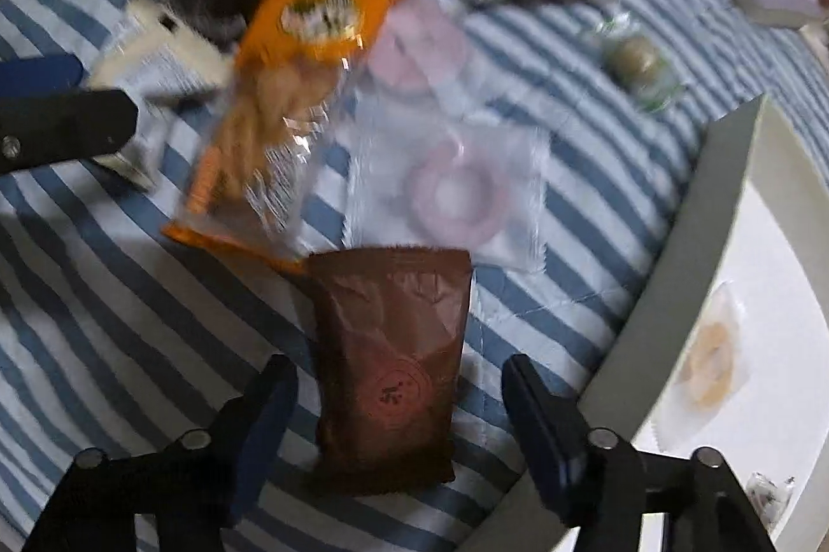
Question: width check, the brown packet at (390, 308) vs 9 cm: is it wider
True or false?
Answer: False.

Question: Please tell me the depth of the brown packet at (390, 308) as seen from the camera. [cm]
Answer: The brown packet at (390, 308) sits about 11.8 cm away.

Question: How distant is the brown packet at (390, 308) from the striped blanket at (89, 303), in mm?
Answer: Roughly 115 mm in a straight line.

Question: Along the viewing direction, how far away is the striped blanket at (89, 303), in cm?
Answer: I'd estimate 11.5 cm.

